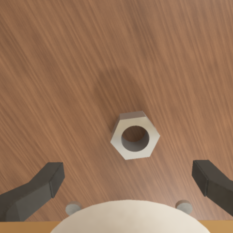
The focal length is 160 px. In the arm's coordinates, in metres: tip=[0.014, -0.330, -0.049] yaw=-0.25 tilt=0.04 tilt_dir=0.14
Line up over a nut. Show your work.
Nut: at (139, 145)
Where the gripper would land: (126, 154)
Error right in the image ≈ 0.011 m
Error up in the image ≈ 0.003 m
Image right, in the arm's axes = (cos(yaw), sin(yaw)) = (cos(-0.25), sin(-0.25)) = (0.969, -0.247)
Image up, in the arm's axes = (-sin(yaw), cos(yaw)) = (0.247, 0.969)
Move = error right × image right + error up × image up = 0.011 × (0.969, -0.247) + 0.003 × (0.247, 0.969) = (0.011, 0.000) m
Target = tip + move = (0.014, -0.330) + (0.011, 0.000) = (0.025, -0.330) m
Length of the move = √(0.011² + 0.000²) = 0.011 m
Lined up to begin with (within 0.02 m)? 0.011 < 0.02, so yes
